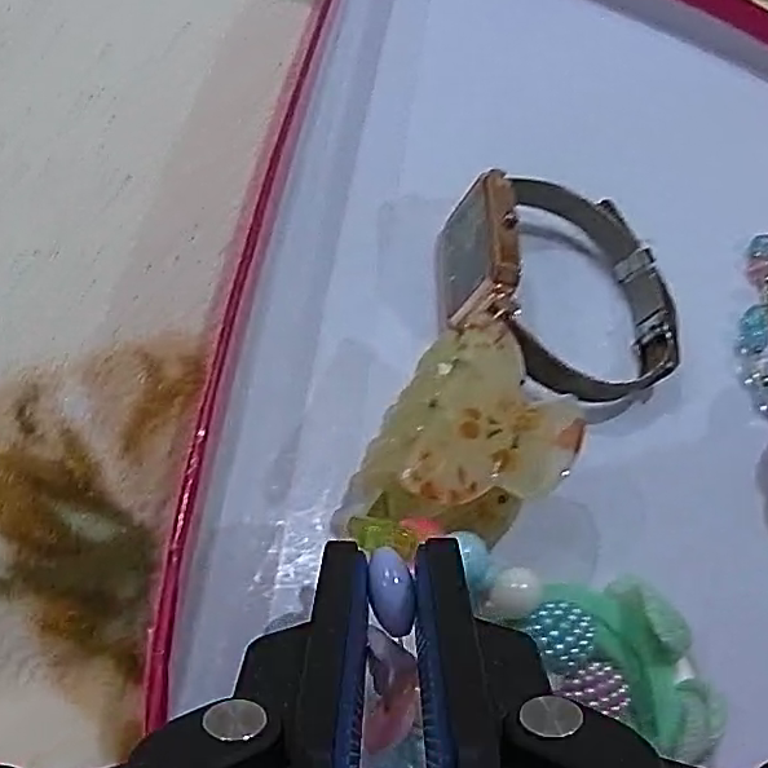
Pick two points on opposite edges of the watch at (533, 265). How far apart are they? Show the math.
Physical span ≈ 6.7 cm
Endpoints: (452, 211), (678, 362)
Span in the image = √((678 - 452)² + (362 - 211)²) = 272 px
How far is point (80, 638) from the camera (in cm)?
14.0
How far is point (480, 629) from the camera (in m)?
0.098
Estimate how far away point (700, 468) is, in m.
0.182
